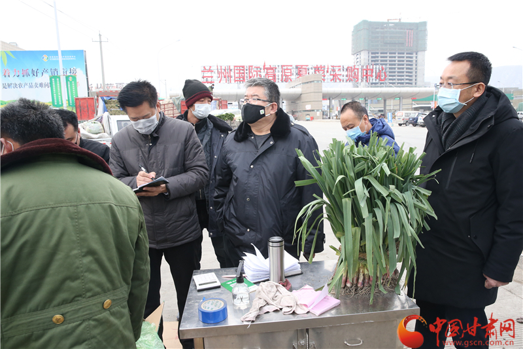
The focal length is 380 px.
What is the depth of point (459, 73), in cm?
156.3
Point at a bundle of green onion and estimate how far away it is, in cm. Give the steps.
Position in the image: (367, 209)
Endpoints: (361, 145), (371, 302)
Size in the image = sqrt((371 - 361)**2 + (302 - 145)**2) = 157 px
True size ~ 55.4 cm
Depth = focal length * true size / size in the image = 380 * 55.4 / 157 = 134.1 cm
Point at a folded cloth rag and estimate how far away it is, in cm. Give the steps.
Position in the image: (273, 301)
Endpoints: (252, 302), (305, 306)
Size in the image = sqrt((305 - 252)**2 + (306 - 302)**2) = 53 px
True size ~ 18.8 cm
Depth = focal length * true size / size in the image = 380 * 18.8 / 53 = 134.8 cm
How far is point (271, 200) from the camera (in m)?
1.765
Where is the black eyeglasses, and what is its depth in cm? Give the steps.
Position in the image: (452, 85)
Endpoints: (437, 86), (478, 82)
Size in the image = sqrt((478 - 437)**2 + (86 - 82)**2) = 41 px
True size ~ 17.7 cm
Depth = focal length * true size / size in the image = 380 * 17.7 / 41 = 164.0 cm
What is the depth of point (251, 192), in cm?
179.1
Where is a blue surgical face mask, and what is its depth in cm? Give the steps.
Position in the image: (451, 99)
Endpoints: (437, 101), (473, 97)
Size in the image = sqrt((473 - 437)**2 + (101 - 97)**2) = 36 px
True size ~ 15.0 cm
Depth = focal length * true size / size in the image = 380 * 15.0 / 36 = 158.3 cm
